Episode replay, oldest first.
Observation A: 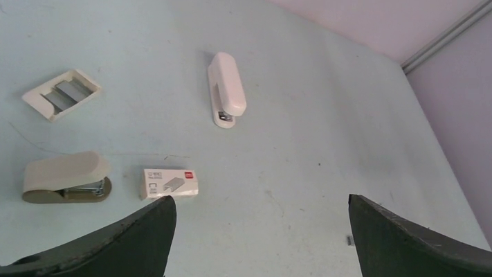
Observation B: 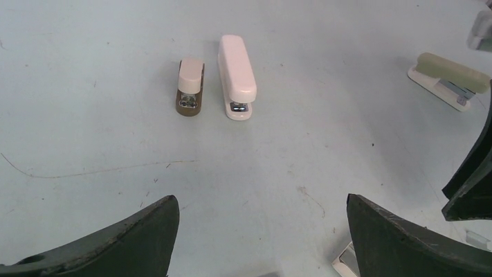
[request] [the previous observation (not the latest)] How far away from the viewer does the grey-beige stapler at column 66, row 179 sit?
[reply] 9.0 in
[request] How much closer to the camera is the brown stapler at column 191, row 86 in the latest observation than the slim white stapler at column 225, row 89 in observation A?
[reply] 3.1 in
